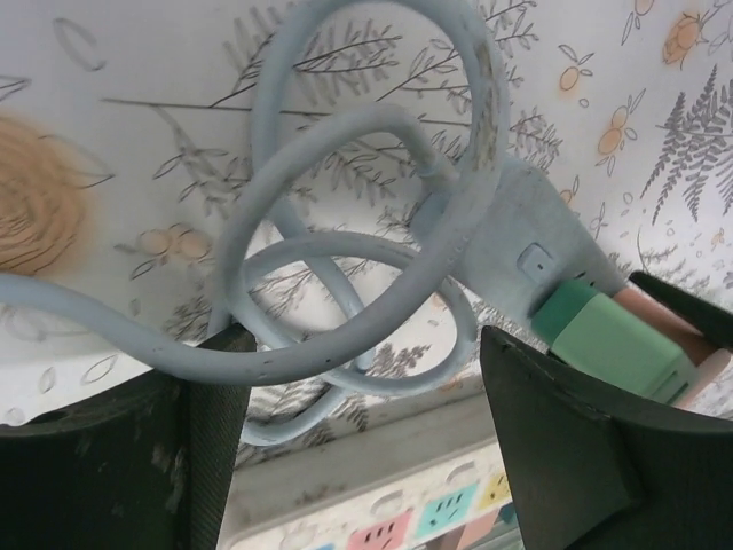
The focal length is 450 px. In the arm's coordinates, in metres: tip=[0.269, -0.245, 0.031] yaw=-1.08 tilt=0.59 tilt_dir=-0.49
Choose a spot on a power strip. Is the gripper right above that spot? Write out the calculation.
Power strip: pixel (387, 487)
Where the gripper would land: (348, 312)
Gap right in the picture: about 0.008 m
Gap up in the picture: about -0.086 m
Picture right, in the arm's axes = (cos(yaw), sin(yaw)) = (cos(-1.08), sin(-1.08)) = (0.471, -0.882)
Picture up, in the arm's axes = (-sin(yaw), cos(yaw)) = (0.882, 0.471)
Move = gap right * picture right + gap up * picture up = 0.008 * (0.471, -0.882) + (-0.086) * (0.882, 0.471) = (-0.072, -0.048) m
New position = tip + move = (0.269, -0.245) + (-0.072, -0.048) = (0.197, -0.293) m
Length of the move = sqrt((-0.072)^2 + (-0.048)^2) = 0.087 m
Lined up (within 0.02 m)? 0.087 >= 0.02, so no
